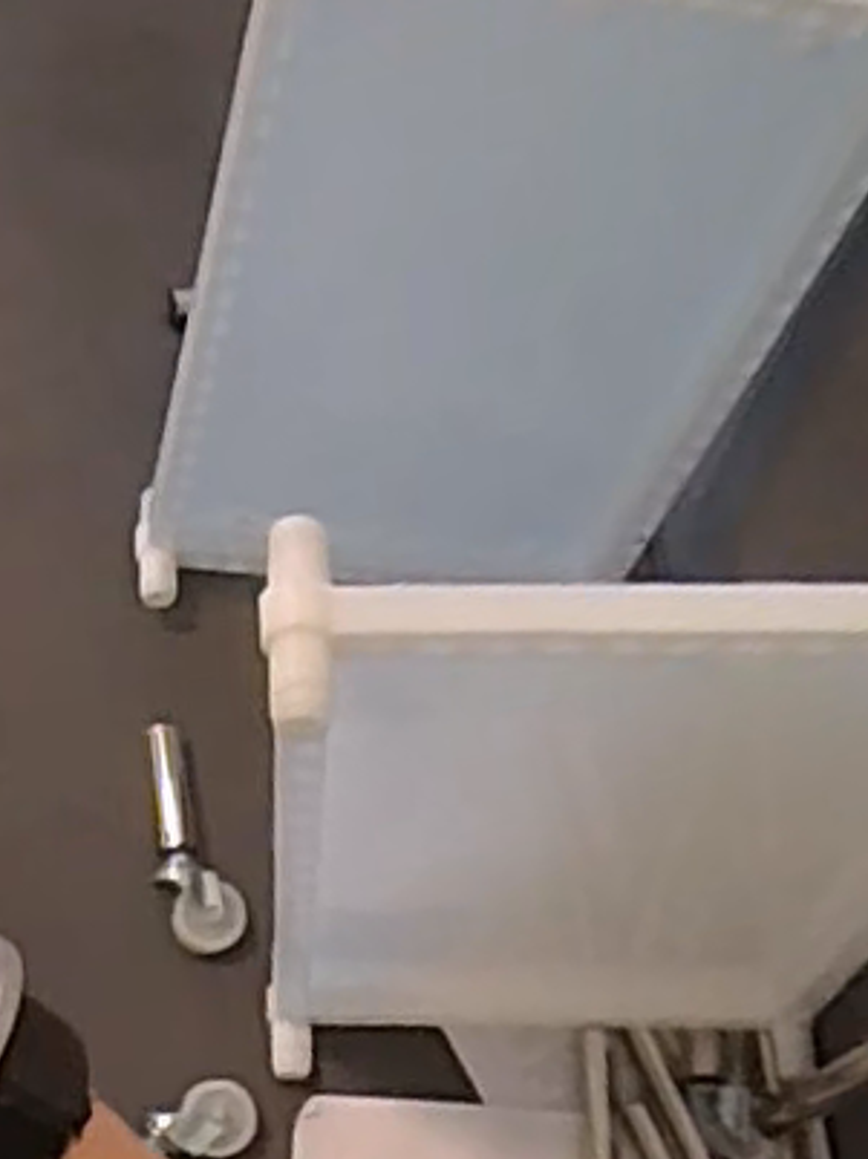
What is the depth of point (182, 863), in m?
0.95
